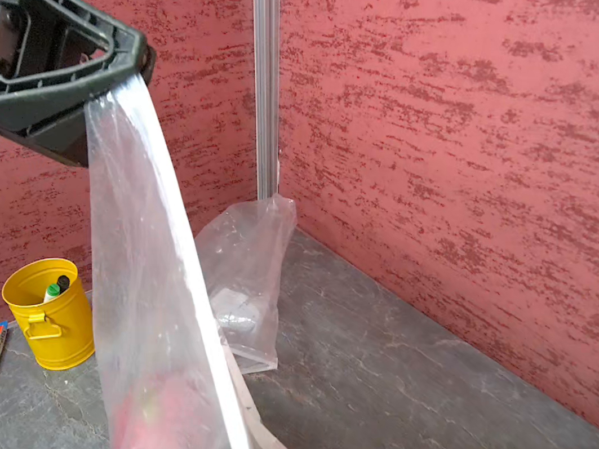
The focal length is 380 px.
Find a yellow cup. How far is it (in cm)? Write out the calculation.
Position in the image: (55, 323)
Edge pixels: (30, 264), (80, 363)
Size in the image = √((80 - 30)² + (363 - 264)²) = 111 px
Actual size ≈ 14.5 cm
Depth = focal length × actual size / size in the image = 380 × 14.5 / 111 = 49.6 cm
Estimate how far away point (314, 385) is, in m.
0.50
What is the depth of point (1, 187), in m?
0.57
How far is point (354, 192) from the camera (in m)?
0.65
